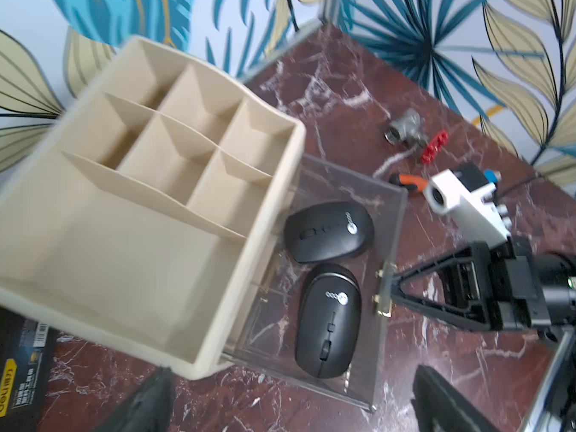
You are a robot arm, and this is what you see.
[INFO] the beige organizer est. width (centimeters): 17.3
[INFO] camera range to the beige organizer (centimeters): 23.0
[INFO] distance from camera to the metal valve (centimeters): 54.7
